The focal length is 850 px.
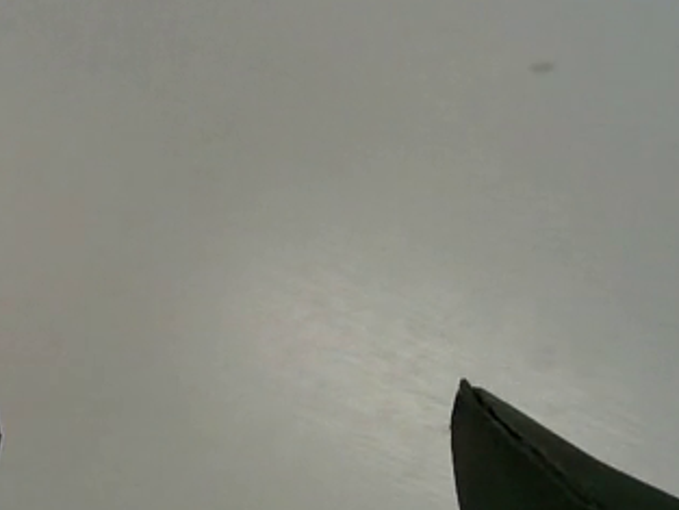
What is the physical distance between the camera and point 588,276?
1.361 ft

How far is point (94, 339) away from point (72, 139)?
117 millimetres

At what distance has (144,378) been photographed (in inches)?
16.44

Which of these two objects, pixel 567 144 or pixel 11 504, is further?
pixel 567 144

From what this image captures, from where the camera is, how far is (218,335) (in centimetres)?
42.2

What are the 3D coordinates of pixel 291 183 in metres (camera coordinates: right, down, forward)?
(-0.025, -0.037, 0.445)

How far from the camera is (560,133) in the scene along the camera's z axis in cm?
44.0

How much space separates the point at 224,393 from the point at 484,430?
0.973 feet

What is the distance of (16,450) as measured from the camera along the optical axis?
411 millimetres

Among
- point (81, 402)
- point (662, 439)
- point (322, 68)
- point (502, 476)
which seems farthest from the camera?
point (322, 68)

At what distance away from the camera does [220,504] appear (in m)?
0.39

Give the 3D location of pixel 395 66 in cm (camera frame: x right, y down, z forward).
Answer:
(2.9, -9.9, 46.2)

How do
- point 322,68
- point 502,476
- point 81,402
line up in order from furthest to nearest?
point 322,68, point 81,402, point 502,476

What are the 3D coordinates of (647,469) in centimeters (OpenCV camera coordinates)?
(13.6, 9.6, 38.4)

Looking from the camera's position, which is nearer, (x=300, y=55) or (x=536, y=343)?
(x=536, y=343)

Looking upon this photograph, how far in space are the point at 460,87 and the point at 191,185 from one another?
5.87 inches

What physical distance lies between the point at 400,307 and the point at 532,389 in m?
0.07

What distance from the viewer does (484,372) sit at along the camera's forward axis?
404 millimetres

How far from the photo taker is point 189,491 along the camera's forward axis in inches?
15.64

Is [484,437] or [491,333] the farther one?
[491,333]

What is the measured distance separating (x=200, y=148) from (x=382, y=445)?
0.18 meters

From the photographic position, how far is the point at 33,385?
1.385 ft

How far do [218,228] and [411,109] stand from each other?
0.387ft
